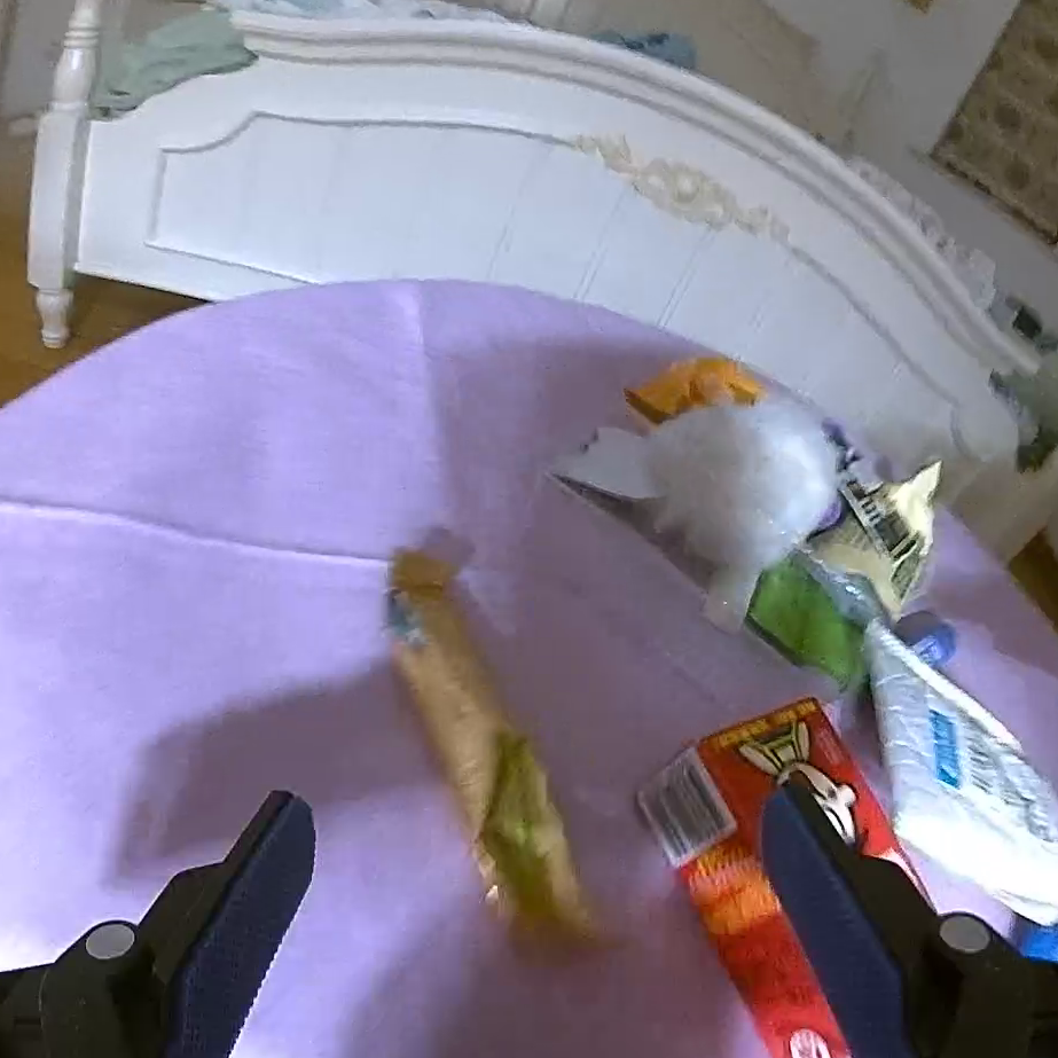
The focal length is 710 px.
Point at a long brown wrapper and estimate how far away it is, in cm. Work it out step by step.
Location: (488, 753)
Endpoints: (441, 766), (523, 733)
Size in the image = sqrt((523 - 441)**2 + (766 - 733)**2) = 88 px
True size ~ 2.0 cm
Depth = focal length * true size / size in the image = 710 * 2.0 / 88 = 16.1 cm
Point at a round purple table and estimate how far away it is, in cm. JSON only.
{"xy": [151, 561], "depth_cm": 14.7}
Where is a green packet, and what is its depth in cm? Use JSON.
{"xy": [806, 616], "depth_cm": 22.2}
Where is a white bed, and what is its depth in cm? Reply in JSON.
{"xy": [439, 158], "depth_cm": 71.8}
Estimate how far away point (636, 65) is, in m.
0.61
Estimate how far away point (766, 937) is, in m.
0.13
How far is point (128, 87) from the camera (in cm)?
60.0
